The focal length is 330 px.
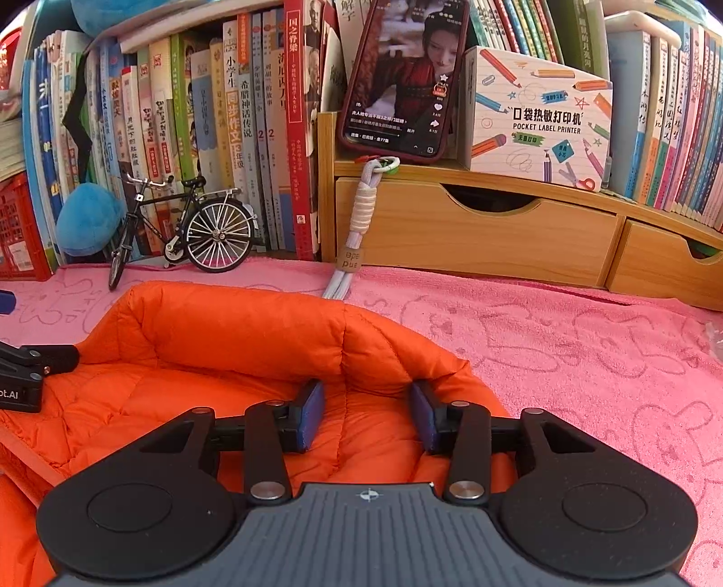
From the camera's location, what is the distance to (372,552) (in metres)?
0.04

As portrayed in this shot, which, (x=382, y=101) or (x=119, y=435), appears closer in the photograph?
(x=119, y=435)

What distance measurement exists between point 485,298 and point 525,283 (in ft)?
0.15

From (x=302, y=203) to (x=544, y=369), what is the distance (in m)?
0.21

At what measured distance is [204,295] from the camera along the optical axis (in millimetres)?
138

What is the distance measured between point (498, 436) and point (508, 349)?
0.13m

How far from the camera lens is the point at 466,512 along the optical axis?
0.166 feet

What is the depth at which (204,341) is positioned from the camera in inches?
5.33

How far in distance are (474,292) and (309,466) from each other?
0.606 feet

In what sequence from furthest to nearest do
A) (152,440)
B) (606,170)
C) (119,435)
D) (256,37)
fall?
(606,170)
(256,37)
(119,435)
(152,440)

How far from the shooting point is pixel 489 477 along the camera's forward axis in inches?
2.39

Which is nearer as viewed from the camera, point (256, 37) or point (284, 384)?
point (284, 384)

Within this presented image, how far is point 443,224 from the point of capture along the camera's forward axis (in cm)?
24.4

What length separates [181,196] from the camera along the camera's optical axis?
268 millimetres

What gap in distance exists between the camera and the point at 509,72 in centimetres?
17.6

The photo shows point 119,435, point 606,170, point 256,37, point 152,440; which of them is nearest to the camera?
point 152,440

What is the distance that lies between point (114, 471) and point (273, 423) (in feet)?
0.15

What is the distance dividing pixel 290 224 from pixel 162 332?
0.603ft

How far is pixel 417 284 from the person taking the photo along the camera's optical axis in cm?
25.8

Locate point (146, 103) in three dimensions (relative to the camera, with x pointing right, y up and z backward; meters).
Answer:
(-0.214, 0.200, -0.228)

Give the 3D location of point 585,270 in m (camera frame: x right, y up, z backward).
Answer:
(0.187, 0.035, -0.250)

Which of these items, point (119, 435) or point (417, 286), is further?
point (417, 286)

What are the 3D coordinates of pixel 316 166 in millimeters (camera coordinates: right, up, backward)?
(-40, 111, -243)
